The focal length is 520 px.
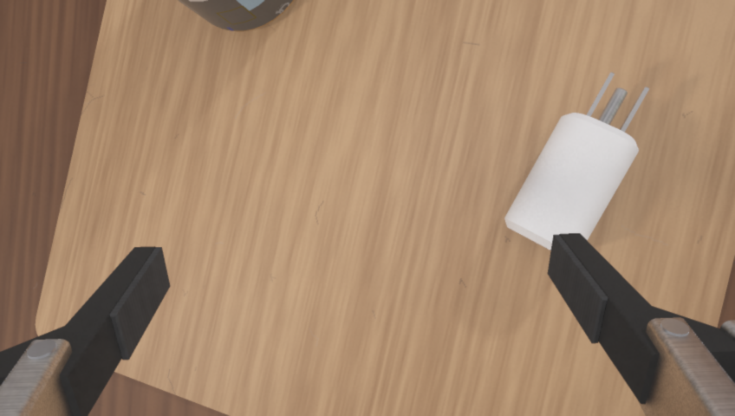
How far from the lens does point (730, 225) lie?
19.5cm

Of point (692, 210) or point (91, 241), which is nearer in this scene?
point (692, 210)

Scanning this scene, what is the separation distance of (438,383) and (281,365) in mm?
73

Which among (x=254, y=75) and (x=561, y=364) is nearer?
(x=561, y=364)

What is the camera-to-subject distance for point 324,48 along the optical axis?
243 millimetres

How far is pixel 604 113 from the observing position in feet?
0.648

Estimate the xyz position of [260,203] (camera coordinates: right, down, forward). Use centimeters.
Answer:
(-5.1, -0.2, 24.8)

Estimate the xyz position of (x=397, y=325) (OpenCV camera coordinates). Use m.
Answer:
(0.013, 0.051, 0.227)

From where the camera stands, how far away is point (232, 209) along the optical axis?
9.90 inches

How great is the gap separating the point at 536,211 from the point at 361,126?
9.0cm

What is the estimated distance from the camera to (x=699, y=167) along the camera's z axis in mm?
199

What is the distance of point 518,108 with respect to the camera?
0.714 feet

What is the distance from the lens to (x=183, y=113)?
0.261 m

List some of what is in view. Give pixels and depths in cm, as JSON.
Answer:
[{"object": "plug", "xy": [575, 173], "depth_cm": 18.0}]

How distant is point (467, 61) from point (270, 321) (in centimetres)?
14.7

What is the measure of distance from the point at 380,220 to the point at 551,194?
3.05 inches

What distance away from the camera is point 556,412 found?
208 mm
